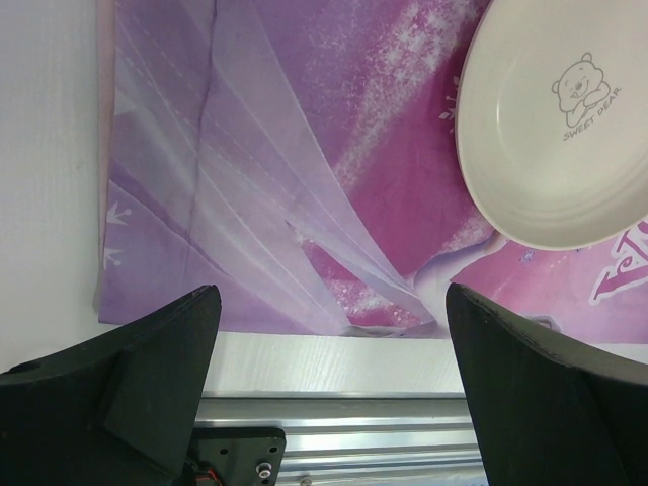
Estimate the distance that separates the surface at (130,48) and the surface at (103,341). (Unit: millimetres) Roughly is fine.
157 millimeters.
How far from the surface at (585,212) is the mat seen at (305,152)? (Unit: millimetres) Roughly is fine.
208 millimeters.
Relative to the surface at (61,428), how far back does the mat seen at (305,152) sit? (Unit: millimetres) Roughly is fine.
165 millimeters.
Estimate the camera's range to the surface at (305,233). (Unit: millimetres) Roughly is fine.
252 millimeters.
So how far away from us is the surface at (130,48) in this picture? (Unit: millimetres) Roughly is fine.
187 millimeters.
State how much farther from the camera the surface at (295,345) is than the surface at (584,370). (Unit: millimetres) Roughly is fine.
223 millimeters.
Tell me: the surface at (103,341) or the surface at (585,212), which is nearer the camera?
The surface at (103,341).
